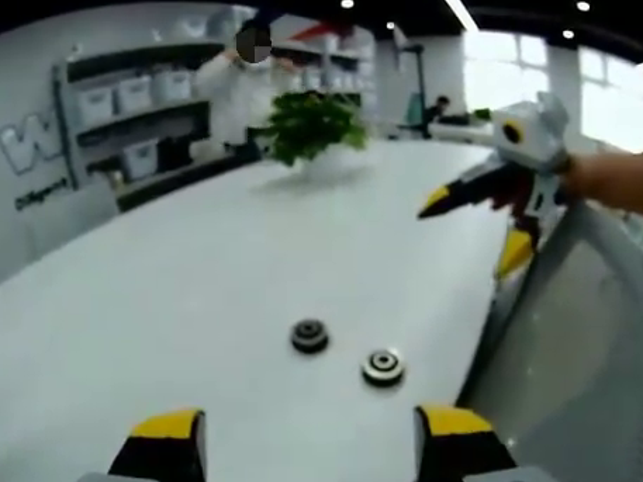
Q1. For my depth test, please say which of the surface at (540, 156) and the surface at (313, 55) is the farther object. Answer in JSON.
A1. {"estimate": "surface at (313, 55)"}

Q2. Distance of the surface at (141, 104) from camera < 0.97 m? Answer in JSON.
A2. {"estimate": false}

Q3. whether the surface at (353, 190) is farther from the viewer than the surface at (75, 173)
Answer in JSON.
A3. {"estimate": false}

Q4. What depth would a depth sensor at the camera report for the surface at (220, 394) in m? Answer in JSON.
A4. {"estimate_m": 0.271}

